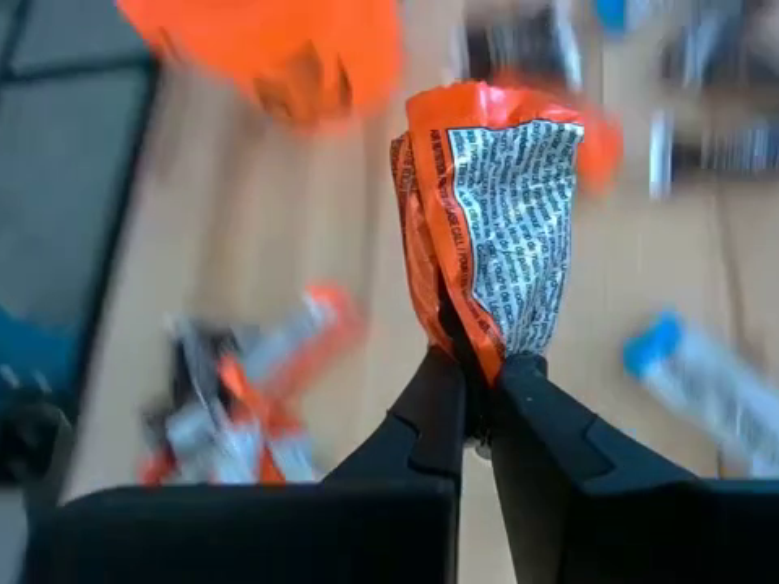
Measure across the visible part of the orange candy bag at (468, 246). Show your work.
Real span: about 5.2 cm
Edge pixels: (431, 343), (529, 89)
Apparent span = sqrt((529 - 431)^2 + (343 - 89)^2) = 272 px
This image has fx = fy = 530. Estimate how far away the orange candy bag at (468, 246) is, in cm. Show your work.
Distance = focal length * real span / apparent span = 530 * 5.2 / 272 = 10.1 cm
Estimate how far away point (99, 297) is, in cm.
35.5
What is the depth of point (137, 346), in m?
0.335
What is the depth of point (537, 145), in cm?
10.0
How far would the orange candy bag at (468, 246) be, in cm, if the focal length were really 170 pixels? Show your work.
Distance = focal length * real span / apparent span = 170 * 5.2 / 272 = 3.2 cm
